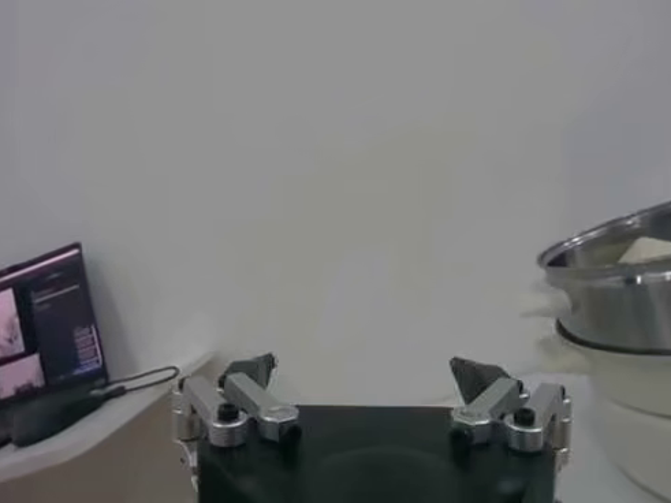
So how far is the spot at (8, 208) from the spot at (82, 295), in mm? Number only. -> 241
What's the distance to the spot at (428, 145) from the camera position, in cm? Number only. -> 73
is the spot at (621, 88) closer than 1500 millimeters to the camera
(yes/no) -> yes
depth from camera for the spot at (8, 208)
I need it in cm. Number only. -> 87
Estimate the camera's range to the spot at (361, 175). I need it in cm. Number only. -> 75
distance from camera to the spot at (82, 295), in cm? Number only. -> 82
